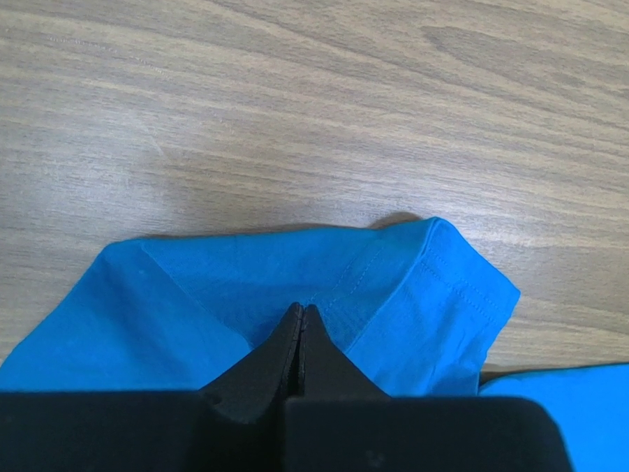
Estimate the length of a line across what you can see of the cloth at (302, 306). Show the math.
True span ≈ 20.4 cm
Opposite edges: (57, 306), (513, 306)
Apparent span = 513 − 57 = 456 px
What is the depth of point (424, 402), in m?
0.033
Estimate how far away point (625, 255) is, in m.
0.247
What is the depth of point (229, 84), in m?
0.185
